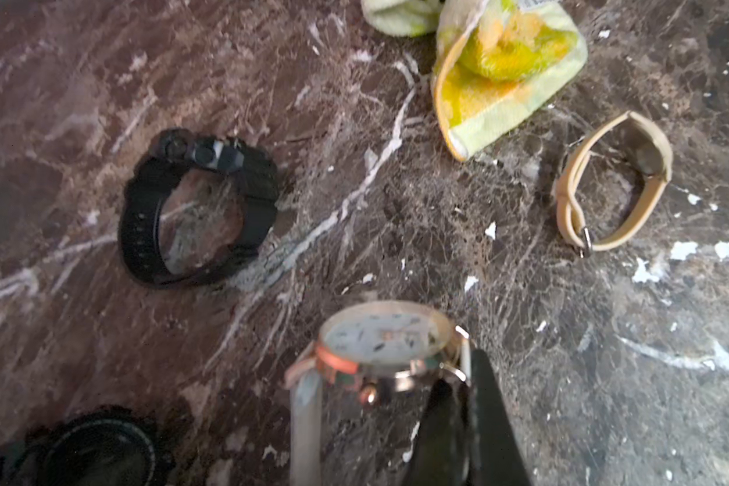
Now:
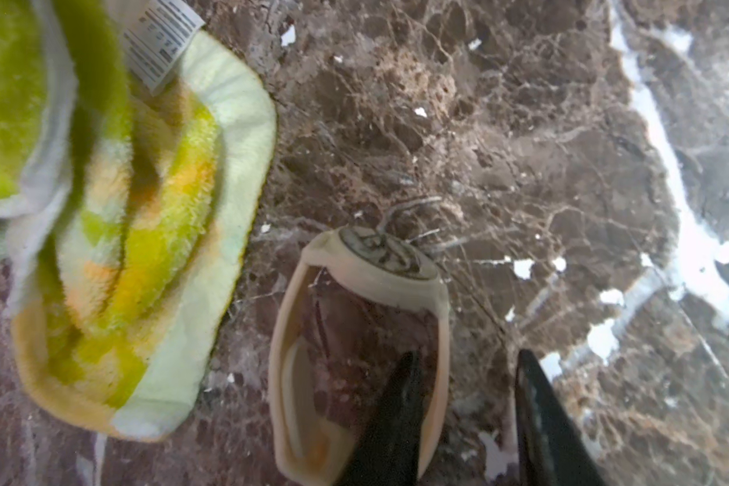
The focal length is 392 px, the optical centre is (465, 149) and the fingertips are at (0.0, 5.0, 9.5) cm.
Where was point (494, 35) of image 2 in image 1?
[719, 96]
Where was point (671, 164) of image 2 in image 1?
out of view
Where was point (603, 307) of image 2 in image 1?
out of view
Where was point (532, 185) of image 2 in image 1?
[713, 167]
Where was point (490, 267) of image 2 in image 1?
[675, 189]
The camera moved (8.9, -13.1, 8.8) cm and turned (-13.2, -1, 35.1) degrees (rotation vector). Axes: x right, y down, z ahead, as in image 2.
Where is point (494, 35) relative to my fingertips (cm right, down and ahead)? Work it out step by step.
Same point in image 1: (719, 96)
Lens distortion: small
With the camera's turn undone = (719, 96) rotated by (13.2, 1, -35.1) degrees = (642, -156)
Shift in y = -156 - 35 = -191 px
Pixels from centre = -156 - 149 = -305 px
Depth = (focal length * move down - pixels from centre * move ahead) / shift = (392 * (-13.1) - (-305) * 8.8) / (-191) = (-5135.2 - (-2684)) / (-191) = -2451.2 / (-191) = 12.8 cm
Right of the camera ~ 0.9 cm
Down from the camera ~ -3.5 cm
From the fingertips = (right, down, depth) - fingertips = (0.9, -3.5, 12.8) - (0.0, 5.0, 9.5) = (0.9, -8.5, 3.3) cm
Between the fingers? no
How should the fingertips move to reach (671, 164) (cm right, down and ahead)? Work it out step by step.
Same point in image 1: out of view, so can't triangulate
Depth by eye ~ 10.9 cm
Right of the camera = (x - centre x) * depth / focal length = (671 - 465) * 10.9 / 392 = 5.7 cm
Down from the camera = (y - centre y) * depth / focal length = (164 - 149) * 10.9 / 392 = 0.4 cm
From the fingertips = (right, down, depth) - fingertips = (5.7, 0.4, 10.9) - (0.0, 5.0, 9.5) = (5.7, -4.6, 1.4) cm
Between the fingers? no
